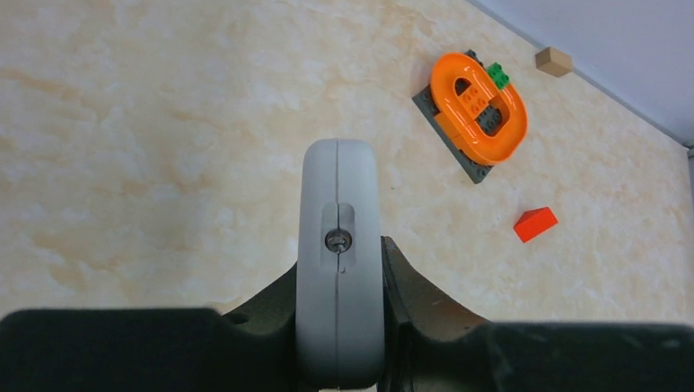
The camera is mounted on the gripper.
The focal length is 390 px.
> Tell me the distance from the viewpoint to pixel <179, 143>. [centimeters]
Approximately 32.0 centimeters.
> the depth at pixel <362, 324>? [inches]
Approximately 2.9 inches.
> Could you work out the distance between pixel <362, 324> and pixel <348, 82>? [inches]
Approximately 14.4 inches.
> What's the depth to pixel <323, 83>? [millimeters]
Approximately 396 millimeters.
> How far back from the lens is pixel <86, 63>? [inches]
Approximately 11.9 inches.
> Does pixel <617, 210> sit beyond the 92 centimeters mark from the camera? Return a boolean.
False
